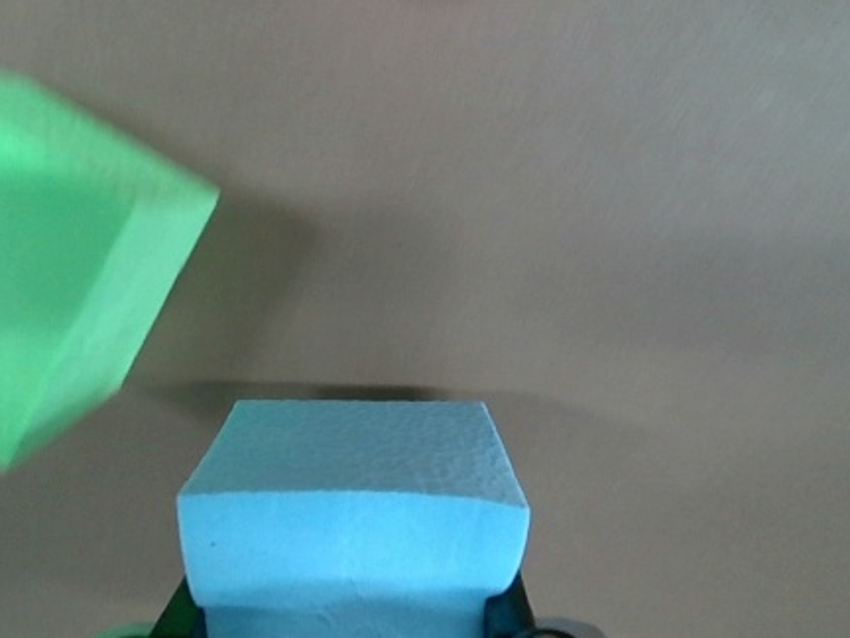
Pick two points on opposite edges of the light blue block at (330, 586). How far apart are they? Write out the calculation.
Actual size ≈ 5.3 cm
Endpoints: (191, 586), (504, 586)
Size in the image = 504 - 191 = 313 px
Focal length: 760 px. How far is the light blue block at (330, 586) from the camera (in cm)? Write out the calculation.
Depth = focal length × actual size / size in the image = 760 × 5.3 / 313 = 12.9 cm
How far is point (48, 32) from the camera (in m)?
0.194
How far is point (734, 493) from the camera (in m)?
0.211
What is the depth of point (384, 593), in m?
0.124
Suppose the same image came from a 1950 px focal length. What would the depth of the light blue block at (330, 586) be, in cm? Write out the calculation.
Depth = focal length × actual size / size in the image = 1950 × 5.3 / 313 = 33.0 cm
